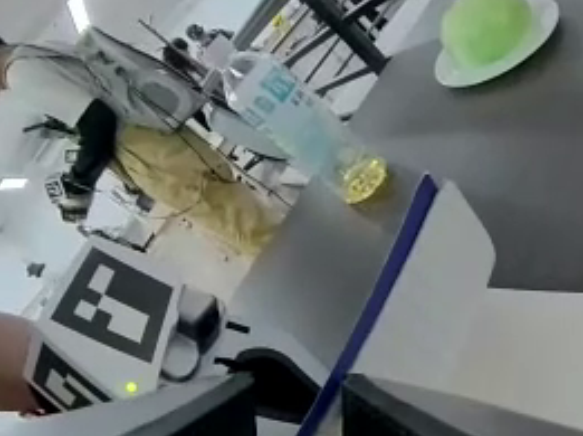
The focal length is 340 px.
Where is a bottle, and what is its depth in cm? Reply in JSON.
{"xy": [271, 101], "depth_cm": 29.0}
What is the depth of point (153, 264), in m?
0.178
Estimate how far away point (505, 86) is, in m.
0.279
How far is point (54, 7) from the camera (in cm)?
173.1
